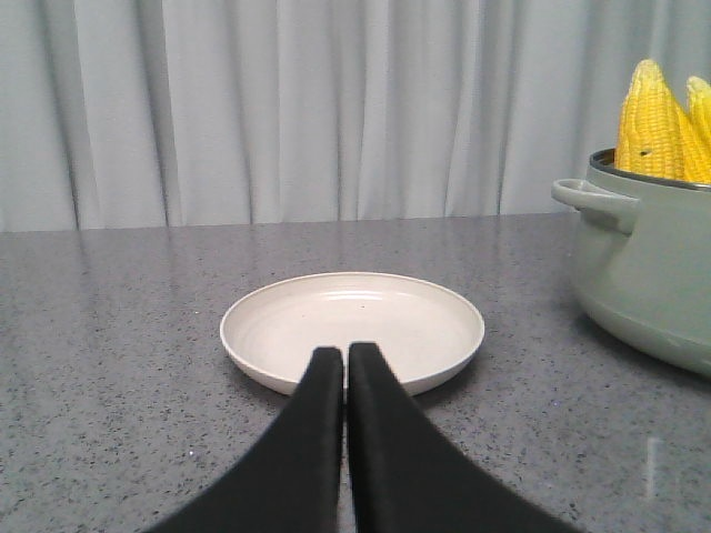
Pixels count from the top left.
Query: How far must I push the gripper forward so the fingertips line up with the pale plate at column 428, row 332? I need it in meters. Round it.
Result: Estimated 0.28 meters.
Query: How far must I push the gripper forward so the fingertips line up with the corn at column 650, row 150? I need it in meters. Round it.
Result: Estimated 0.32 meters.
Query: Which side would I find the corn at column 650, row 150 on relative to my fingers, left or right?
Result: Going by the photo, right.
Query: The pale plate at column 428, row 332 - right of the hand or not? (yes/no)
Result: Yes.
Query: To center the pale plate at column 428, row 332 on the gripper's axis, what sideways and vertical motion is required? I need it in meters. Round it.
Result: Go 0.07 meters to the right and 0.15 meters down.
